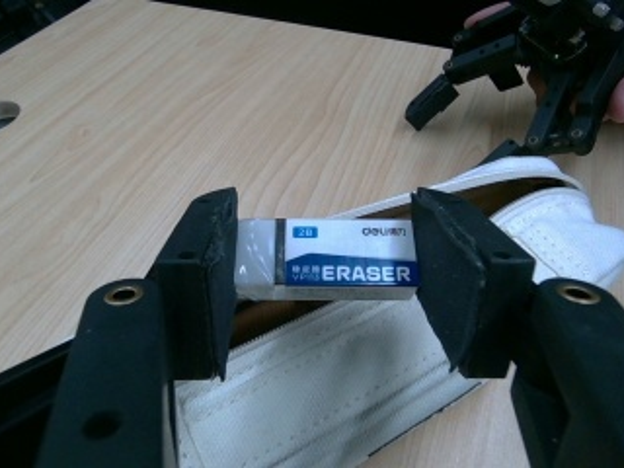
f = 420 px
How far away does the white eraser at pixel <328, 260> sit from the point where this was shot (inches)? No need to be exact. Number only.
4
So how far away from us is the pencil case at pixel <344, 390> in this picture (inches)? No need to be exact. Number only.
4
What depth does the camera see the point at <119, 116> at (inches)? No need to be exact. Number only.
14
whats closer to the camera the point at <71, 172> or the point at <41, 307>
point at <41, 307>
distance camera the point at <406, 447>
I need it in inches. No need to be exact. Number only.
8
